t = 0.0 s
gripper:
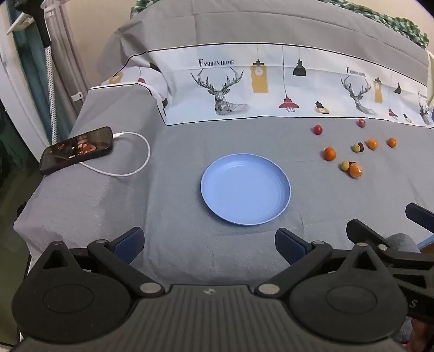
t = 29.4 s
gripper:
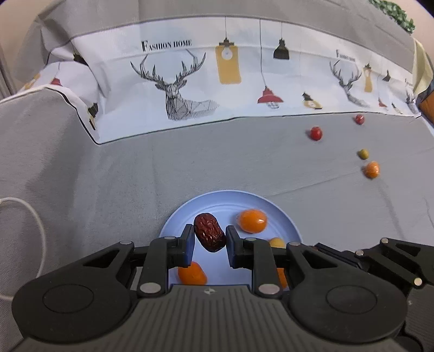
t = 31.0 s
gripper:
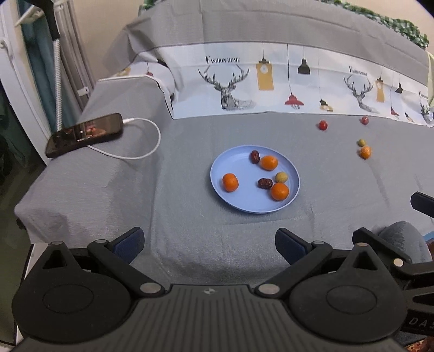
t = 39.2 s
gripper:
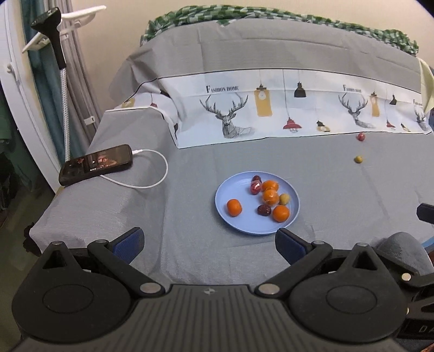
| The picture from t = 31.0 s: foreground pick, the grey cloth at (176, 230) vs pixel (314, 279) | pixel (314, 279) |
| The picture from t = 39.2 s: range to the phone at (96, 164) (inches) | 13.8 |
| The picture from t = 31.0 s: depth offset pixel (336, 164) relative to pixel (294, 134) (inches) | -3.4 |
